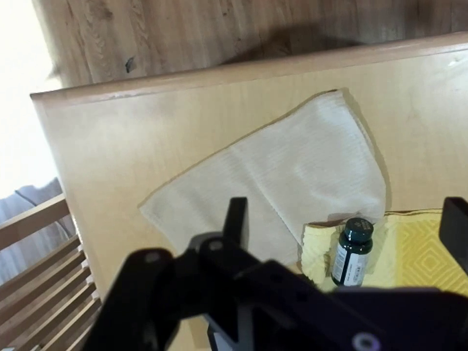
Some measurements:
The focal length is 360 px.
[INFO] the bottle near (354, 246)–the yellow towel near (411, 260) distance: 4.9 inches
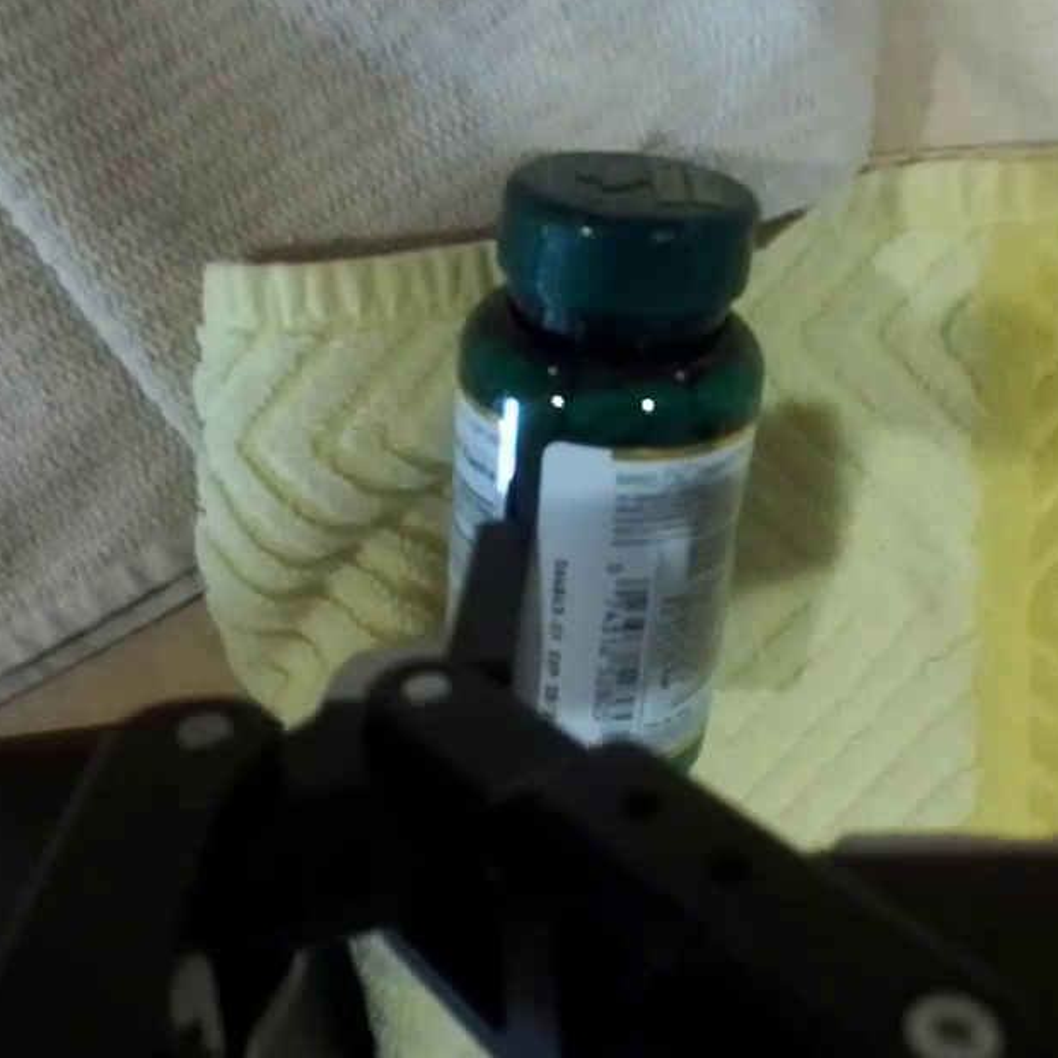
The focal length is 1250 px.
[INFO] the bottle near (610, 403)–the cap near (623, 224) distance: 1.1 inches
